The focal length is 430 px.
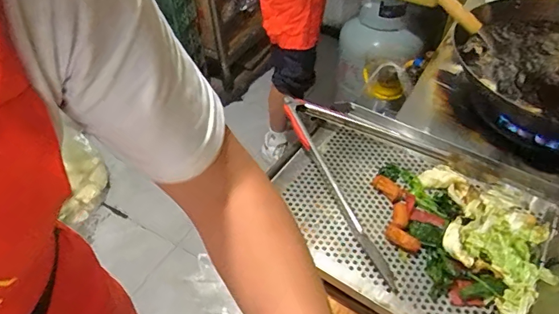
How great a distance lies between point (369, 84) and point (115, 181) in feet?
3.380

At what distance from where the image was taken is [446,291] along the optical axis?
53.7cm

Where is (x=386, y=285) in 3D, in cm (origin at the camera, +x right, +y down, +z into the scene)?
(13.6, 16.3, 55.2)

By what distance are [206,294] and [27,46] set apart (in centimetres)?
92.0

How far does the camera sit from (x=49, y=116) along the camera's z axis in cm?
24.1

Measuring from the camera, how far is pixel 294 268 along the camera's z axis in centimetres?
33.5

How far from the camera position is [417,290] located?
21.38 inches

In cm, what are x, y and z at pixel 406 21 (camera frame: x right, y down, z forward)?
(42.3, -45.3, 144.9)

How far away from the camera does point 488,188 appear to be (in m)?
0.645

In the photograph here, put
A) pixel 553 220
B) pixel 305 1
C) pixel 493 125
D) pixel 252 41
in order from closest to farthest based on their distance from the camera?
pixel 553 220, pixel 493 125, pixel 305 1, pixel 252 41

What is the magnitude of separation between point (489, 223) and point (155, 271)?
3.936 ft

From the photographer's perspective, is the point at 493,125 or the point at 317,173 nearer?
the point at 317,173

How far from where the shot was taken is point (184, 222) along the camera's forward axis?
1.570 metres

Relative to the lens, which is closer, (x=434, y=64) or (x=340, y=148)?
(x=340, y=148)

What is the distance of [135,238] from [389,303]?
1237 mm

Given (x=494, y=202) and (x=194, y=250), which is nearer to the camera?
(x=494, y=202)

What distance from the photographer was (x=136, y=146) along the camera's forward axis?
0.288 metres

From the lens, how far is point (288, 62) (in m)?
1.476

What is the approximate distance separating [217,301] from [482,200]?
0.665 m

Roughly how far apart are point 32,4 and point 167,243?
143.7cm

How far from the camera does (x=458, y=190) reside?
0.634 m

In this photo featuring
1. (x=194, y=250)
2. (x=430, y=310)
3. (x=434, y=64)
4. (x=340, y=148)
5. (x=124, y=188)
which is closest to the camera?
(x=430, y=310)

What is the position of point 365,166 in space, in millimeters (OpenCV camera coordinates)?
(137, 15, 696)
